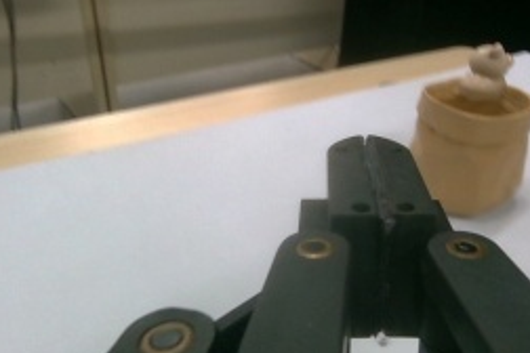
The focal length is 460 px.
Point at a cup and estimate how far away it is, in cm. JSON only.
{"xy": [474, 148], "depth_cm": 28.2}
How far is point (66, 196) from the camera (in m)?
0.292
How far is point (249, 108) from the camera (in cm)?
47.6
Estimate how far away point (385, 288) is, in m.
0.079
